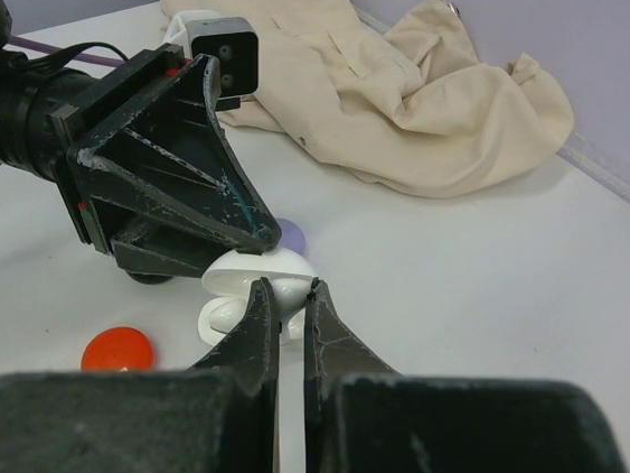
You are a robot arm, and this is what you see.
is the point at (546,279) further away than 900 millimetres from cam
no
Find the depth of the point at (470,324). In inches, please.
That's 14.7 inches.
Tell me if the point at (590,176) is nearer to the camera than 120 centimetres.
yes
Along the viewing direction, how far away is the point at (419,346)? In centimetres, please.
Somewhere near 35.4 centimetres.
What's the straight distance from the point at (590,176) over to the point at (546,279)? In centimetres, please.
~17.7 centimetres
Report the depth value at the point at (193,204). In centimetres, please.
Looks like 17.1 centimetres.
